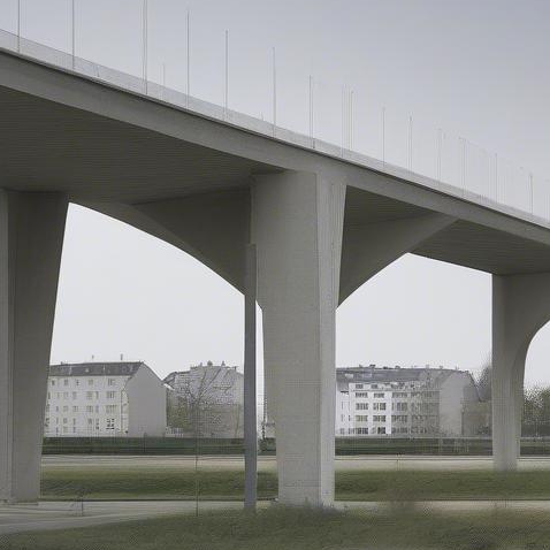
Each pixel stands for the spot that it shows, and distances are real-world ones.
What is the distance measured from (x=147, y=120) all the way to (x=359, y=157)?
7937mm

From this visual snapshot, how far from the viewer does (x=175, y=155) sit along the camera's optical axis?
107ft

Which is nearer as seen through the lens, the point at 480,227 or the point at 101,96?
the point at 101,96

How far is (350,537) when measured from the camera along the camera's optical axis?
29302 millimetres

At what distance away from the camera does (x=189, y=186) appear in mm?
36707

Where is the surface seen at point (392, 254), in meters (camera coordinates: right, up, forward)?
(3.53, 0.60, 41.03)

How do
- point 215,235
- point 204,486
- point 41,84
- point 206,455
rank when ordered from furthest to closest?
point 206,455, point 204,486, point 215,235, point 41,84

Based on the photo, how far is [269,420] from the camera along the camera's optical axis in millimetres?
36484

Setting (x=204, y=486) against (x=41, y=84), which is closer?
(x=41, y=84)

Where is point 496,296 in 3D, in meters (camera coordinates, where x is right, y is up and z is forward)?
(8.94, -0.84, 55.01)

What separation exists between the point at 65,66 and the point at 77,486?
23823 mm

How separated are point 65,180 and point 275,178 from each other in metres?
5.58

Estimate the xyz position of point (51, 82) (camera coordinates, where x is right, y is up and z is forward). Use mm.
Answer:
(-4300, 3708, 27327)

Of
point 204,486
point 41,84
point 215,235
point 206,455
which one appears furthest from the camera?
point 206,455

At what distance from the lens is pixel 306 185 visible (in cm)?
3436

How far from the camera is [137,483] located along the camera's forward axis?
48.5 meters

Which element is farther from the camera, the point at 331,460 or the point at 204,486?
the point at 204,486

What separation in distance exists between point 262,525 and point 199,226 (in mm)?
10528

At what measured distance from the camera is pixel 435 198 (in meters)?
39.5

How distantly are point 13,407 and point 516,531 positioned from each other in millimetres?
15761

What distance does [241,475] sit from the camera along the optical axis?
5026 centimetres

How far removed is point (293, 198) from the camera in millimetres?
34462

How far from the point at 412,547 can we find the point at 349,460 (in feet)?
134
